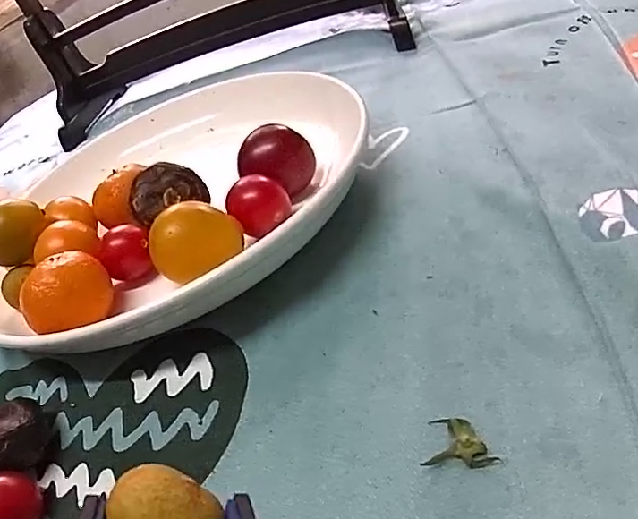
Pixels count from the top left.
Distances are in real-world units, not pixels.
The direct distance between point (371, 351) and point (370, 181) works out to 12.0cm.
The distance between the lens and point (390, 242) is 24.9cm.
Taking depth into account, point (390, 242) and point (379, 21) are 37.7cm apart.
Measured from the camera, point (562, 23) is 37.9cm away.
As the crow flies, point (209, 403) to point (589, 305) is 15.0cm.
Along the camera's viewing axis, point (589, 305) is 18.5cm out.
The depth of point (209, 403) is 20.5cm.
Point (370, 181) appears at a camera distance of 29.4cm.
